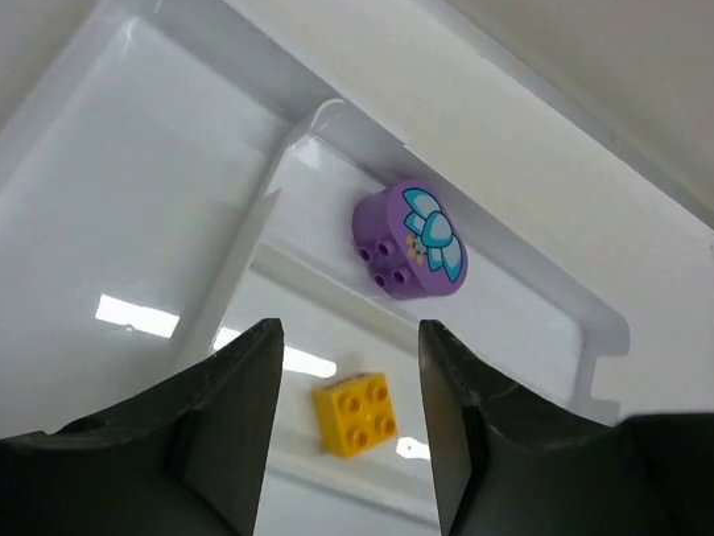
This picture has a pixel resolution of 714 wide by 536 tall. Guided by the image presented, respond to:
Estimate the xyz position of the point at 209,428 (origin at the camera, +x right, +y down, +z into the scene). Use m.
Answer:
(-0.023, 0.025, 0.082)

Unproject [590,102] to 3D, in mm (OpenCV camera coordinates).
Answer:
(192, -136, 416)

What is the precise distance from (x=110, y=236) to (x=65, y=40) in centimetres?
8.5

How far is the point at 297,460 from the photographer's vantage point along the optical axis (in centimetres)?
24.1

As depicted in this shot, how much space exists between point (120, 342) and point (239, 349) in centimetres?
11.7

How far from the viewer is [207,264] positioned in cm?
23.4

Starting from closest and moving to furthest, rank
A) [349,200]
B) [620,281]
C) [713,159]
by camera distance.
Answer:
[349,200] → [620,281] → [713,159]

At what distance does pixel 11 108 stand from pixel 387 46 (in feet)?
0.658

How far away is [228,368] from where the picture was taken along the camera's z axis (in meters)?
0.104

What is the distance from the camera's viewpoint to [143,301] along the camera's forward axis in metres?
0.218

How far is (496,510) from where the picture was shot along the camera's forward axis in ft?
0.206

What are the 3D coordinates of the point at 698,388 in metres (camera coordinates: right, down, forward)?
(0.313, 0.111, 0.455)

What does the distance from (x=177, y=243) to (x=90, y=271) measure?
36 mm

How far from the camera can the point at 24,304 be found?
0.197 metres

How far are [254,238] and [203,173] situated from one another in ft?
0.157

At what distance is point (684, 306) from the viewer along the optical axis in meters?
0.460

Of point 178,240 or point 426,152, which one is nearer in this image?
point 178,240

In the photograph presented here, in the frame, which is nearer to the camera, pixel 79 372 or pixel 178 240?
pixel 79 372

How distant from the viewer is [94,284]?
0.688 ft

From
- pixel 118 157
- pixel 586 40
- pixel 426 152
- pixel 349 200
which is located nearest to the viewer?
pixel 118 157

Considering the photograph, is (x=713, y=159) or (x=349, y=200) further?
(x=713, y=159)

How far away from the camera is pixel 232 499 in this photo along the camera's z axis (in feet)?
0.316

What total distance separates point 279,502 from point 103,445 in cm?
19.6
